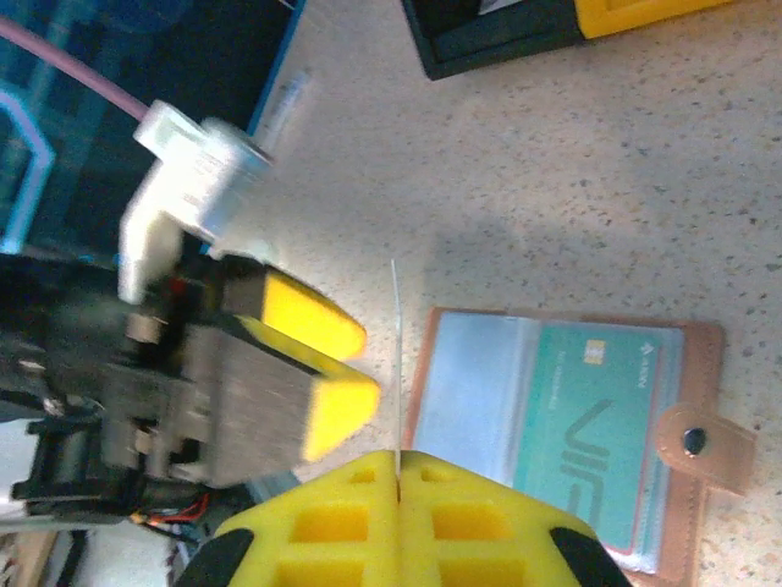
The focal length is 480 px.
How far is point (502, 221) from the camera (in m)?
0.287
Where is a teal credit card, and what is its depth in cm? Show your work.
Location: (590, 409)
Opposite edges: (524, 423), (645, 443)
Apparent size = √((645 − 524)² + (443 − 423)²) = 123 px
Real size ≈ 5.4 cm
Distance from the camera = focal length × real size ÷ apparent size = 480 × 5.4 ÷ 123 = 21.1 cm
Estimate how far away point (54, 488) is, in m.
0.351
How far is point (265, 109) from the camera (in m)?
0.650
